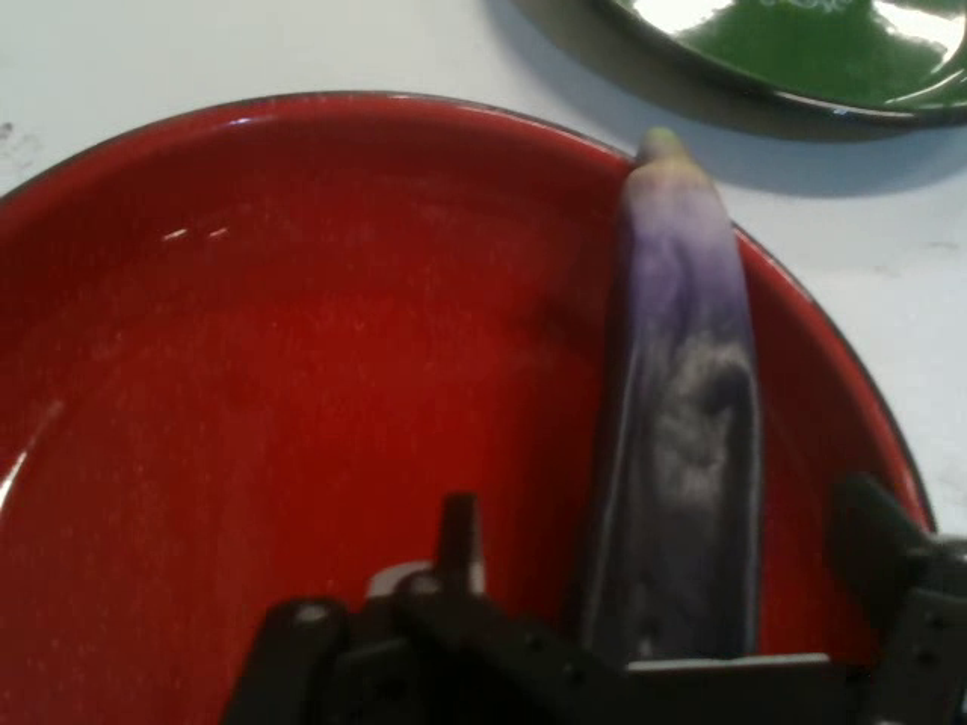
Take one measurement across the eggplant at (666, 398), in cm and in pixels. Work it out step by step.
Actual size ~ 3.3 cm
Opposite edges: (604, 396), (759, 402)
Apparent size = sqrt((759 - 604)**2 + (402 - 396)**2) = 155 px
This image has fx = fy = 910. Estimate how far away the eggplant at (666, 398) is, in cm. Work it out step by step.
Depth = focal length * actual size / apparent size = 910 * 3.3 / 155 = 19.4 cm
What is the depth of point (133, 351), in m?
0.24
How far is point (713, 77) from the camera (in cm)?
28.5
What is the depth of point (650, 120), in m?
0.31
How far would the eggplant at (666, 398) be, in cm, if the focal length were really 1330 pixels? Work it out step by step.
Depth = focal length * actual size / apparent size = 1330 * 3.3 / 155 = 28.3 cm
